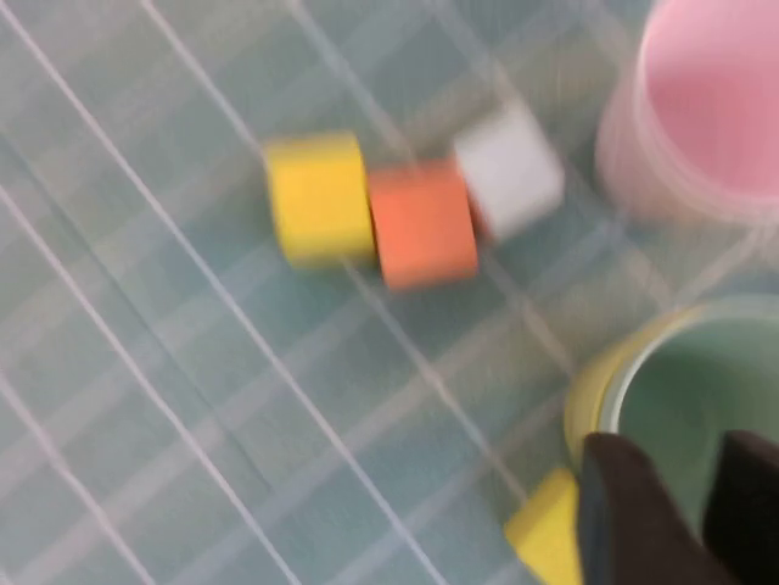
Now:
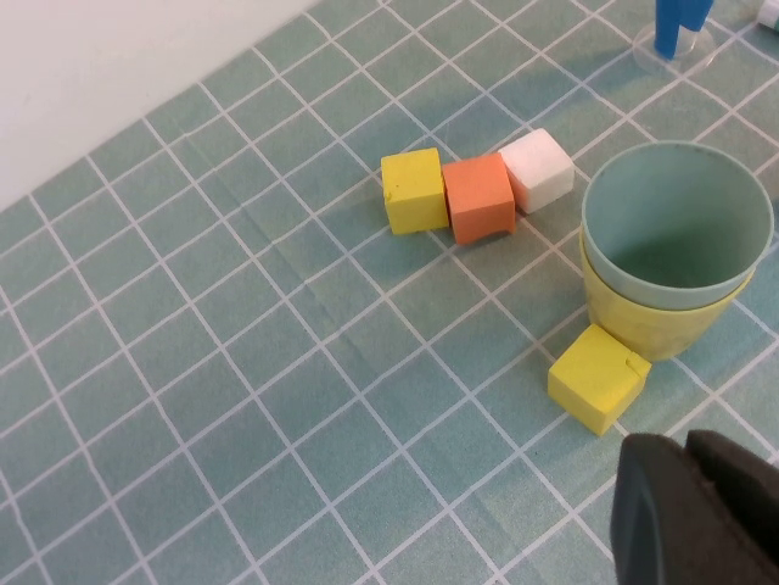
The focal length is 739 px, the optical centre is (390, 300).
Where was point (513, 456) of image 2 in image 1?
out of view
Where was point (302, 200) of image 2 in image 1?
[156, 193]
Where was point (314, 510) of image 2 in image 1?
out of view
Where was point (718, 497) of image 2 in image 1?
on the gripper
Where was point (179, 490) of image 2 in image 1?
out of view
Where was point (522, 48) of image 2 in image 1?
out of view
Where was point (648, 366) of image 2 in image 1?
hidden
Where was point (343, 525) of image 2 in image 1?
out of view
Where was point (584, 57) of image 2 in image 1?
out of view
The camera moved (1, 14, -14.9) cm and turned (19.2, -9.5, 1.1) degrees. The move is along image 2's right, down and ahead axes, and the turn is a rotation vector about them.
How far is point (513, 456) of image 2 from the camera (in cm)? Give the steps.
Same point in image 1: out of view, so can't triangulate
Depth: about 39.6 cm
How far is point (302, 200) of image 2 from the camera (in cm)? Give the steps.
Same point in image 1: (156, 193)
Lens distortion: small
Corrected for the turn = (156, 193) rotated by (-19.2, 9.5, -1.1) degrees = (285, 446)
Shift in y = 446 - 200 = 246 px
Pixels from centre = 446 - 300 = 146 px
Depth = (focal length * move down - pixels from centre * move ahead) / shift = (739 * 14 - 146 * (-14.9)) / 246 = (10346 - (-2175.4)) / 246 = 12521.4 / 246 = 50.9 cm
